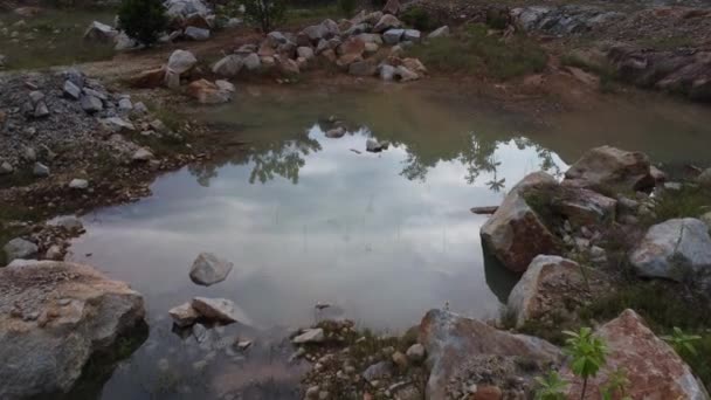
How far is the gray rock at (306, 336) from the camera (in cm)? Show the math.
Opposite edges: (292, 339), (324, 336)
Real span ≈ 24.3 cm
Span in the image = √((324 − 292)² + (339 − 336)²) = 32 px
Focal length ≈ 600 px
Distance = focal length × real span / span in the image = 600 × 24.3 / 32 = 455.6 cm
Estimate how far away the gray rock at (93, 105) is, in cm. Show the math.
Opposite edges: (80, 103), (103, 103)
Real span ≈ 32.3 cm
Span in the image = 103 − 80 = 23 px
Distance = focal length × real span / span in the image = 600 × 32.3 / 23 = 842.6 cm
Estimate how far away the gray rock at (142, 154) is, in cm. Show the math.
Opposite edges: (131, 156), (154, 155)
Real span ≈ 29.5 cm
Span in the image = √((154 − 131)² + (156 − 155)²) = 23 px
Distance = focal length × real span / span in the image = 600 × 29.5 / 23 = 769.6 cm
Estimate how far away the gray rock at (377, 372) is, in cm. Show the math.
Opposite edges: (362, 374), (392, 367)
Real span ≈ 21.0 cm
Span in the image = √((392 − 362)² + (374 − 367)²) = 31 px
Distance = focal length × real span / span in the image = 600 × 21.0 / 31 = 406.5 cm
